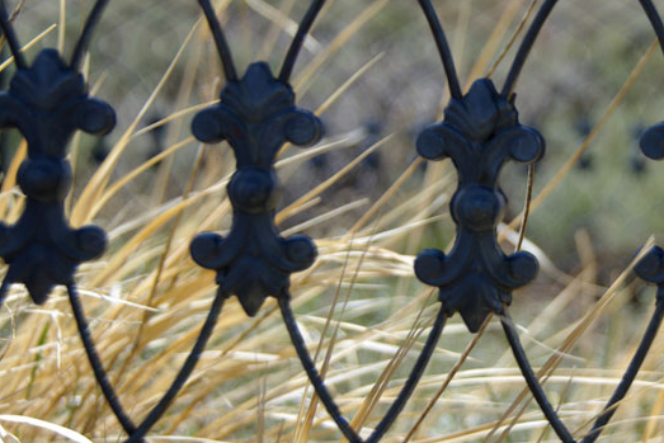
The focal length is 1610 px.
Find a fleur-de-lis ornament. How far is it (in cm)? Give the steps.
Pixel: (254, 188)
Edge pixels: (252, 315), (259, 61)
Size in the image = sqrt((259 - 252)^2 + (315 - 61)^2) = 254 px
True size ≈ 10.5 cm
Depth = focal length * true size / size in the image = 1610 * 10.5 / 254 = 66.6 cm
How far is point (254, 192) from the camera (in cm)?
66.3
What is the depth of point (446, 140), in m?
0.66
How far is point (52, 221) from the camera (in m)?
0.68
